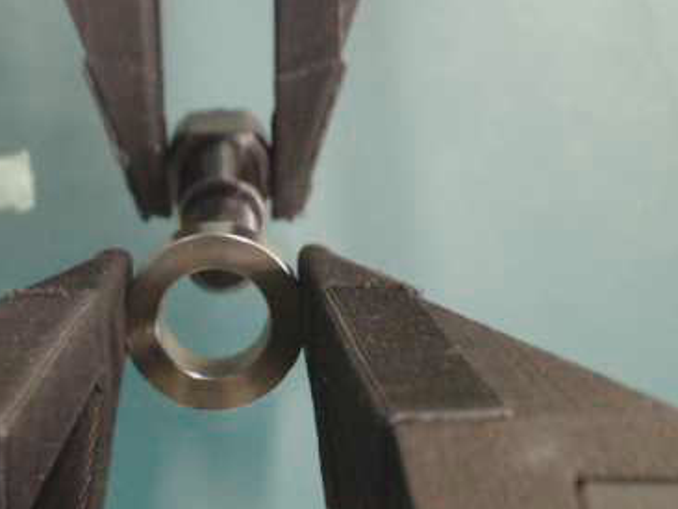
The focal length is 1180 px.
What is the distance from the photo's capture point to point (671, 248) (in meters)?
0.314

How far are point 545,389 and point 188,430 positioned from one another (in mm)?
171

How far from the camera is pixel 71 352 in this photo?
0.376 feet

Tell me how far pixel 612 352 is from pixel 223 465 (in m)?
0.101

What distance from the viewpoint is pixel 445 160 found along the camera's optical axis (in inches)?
12.32

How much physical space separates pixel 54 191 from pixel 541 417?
20.6cm

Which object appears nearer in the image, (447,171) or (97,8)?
(97,8)

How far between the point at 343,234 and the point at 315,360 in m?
0.154

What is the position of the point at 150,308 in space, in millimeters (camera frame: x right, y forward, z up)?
(-24, 151, -7)

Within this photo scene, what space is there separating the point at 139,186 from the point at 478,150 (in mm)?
173

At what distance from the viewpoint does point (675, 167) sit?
1.073 ft

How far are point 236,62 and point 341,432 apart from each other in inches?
7.99

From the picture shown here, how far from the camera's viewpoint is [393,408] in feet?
0.329

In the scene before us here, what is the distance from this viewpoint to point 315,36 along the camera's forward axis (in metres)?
0.150

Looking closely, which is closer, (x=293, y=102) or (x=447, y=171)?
(x=293, y=102)

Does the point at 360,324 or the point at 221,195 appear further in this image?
the point at 221,195

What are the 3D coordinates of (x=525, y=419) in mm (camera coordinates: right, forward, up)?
(15, 99, -14)

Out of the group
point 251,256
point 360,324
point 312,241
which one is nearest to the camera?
point 360,324

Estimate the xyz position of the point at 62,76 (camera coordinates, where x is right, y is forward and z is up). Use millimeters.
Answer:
(-72, 301, 46)

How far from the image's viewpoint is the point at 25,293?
0.134m

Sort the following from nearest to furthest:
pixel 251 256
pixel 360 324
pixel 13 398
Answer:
pixel 13 398 < pixel 360 324 < pixel 251 256

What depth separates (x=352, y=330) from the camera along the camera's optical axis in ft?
0.404

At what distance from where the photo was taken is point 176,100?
0.997ft
